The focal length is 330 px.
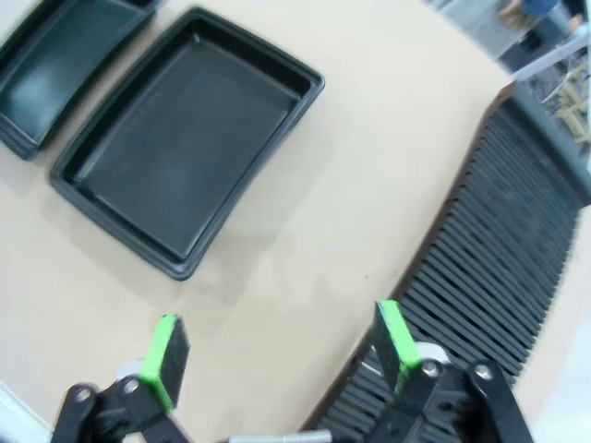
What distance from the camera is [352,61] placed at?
0.289m

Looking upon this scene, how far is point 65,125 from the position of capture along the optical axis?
23.0cm

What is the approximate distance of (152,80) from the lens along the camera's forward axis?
24.4cm

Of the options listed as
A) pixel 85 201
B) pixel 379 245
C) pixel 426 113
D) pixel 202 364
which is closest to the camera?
pixel 85 201

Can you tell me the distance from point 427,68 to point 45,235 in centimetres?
39.7

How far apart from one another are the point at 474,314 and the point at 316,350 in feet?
0.478

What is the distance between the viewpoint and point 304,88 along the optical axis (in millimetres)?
256

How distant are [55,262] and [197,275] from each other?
4.81 inches

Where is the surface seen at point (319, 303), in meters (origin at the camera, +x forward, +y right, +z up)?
(0.258, 0.018, -0.058)

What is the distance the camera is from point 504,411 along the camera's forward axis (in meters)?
0.071

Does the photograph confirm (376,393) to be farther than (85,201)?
Yes

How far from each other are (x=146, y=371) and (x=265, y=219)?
173 mm

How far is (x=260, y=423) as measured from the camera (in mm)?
239

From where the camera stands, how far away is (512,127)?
292 millimetres

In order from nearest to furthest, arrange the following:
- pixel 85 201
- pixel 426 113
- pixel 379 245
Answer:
pixel 85 201 < pixel 379 245 < pixel 426 113

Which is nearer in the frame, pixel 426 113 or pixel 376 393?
pixel 376 393

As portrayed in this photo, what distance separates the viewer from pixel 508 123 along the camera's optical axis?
291 mm

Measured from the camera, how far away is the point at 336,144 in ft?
0.903

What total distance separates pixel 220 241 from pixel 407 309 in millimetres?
156

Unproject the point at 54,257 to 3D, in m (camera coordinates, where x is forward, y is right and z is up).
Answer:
(0.220, -0.196, -0.022)

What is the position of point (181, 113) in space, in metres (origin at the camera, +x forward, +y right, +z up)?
(0.250, -0.094, 0.094)

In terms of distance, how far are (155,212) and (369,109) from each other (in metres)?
0.205

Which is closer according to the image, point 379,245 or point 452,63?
point 379,245
